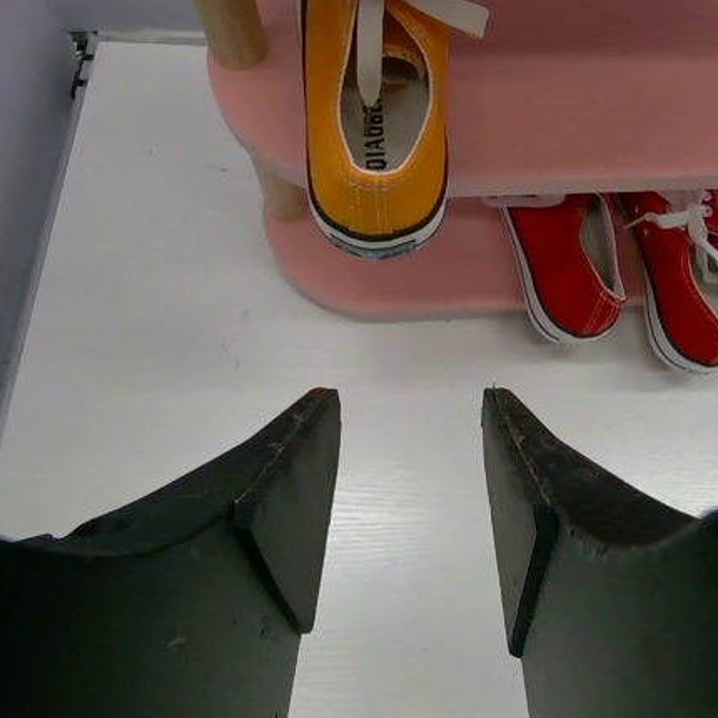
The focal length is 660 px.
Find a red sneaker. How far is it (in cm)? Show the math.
Pixel: (566, 241)
Opposite edges: (555, 206), (579, 341)
Size in the image = √((579 − 555)² + (341 − 206)²) = 137 px
Actual size ≈ 10.1 cm
Distance from the camera = focal length × actual size ÷ size in the image = 660 × 10.1 ÷ 137 = 48.7 cm
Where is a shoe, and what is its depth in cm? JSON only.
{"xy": [700, 321], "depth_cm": 43.4}
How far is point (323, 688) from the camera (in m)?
0.42
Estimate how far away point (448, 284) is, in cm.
50.0
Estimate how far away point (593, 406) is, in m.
0.50
